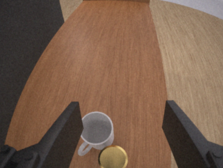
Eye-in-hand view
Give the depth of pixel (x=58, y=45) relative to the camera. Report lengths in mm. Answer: About 592 mm from the camera.
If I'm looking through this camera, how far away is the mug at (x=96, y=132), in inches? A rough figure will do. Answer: Somewhere near 14 in.
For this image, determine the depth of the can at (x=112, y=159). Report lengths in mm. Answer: About 196 mm.
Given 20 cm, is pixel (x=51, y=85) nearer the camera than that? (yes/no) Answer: No
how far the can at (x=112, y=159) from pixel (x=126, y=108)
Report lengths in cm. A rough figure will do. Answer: Looks like 21 cm.
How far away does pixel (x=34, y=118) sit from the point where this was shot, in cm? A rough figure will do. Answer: I'd say 38 cm.
